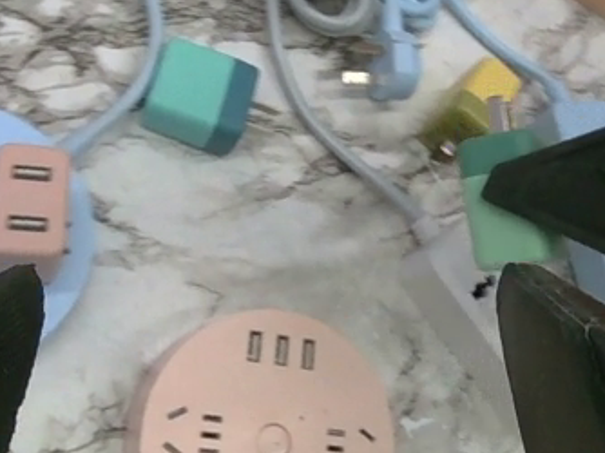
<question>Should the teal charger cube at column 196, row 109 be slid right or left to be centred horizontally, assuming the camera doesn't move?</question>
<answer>Right.</answer>
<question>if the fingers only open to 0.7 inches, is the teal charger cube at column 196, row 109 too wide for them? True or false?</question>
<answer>True.</answer>
